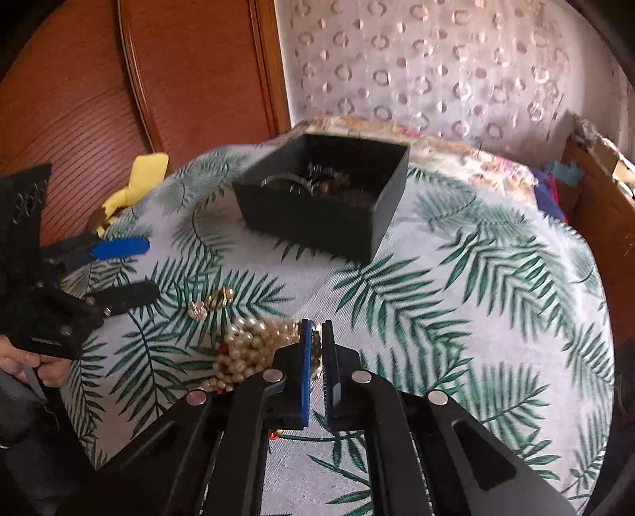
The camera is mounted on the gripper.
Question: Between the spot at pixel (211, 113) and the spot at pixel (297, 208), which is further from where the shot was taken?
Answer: Probably the spot at pixel (211, 113).

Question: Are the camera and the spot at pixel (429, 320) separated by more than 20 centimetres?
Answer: no

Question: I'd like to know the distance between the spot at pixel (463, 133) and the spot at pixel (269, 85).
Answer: Estimated: 147.2 centimetres.

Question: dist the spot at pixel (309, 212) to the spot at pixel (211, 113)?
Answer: That's roughly 103.7 centimetres.

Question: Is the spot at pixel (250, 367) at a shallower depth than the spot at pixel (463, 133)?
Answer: yes

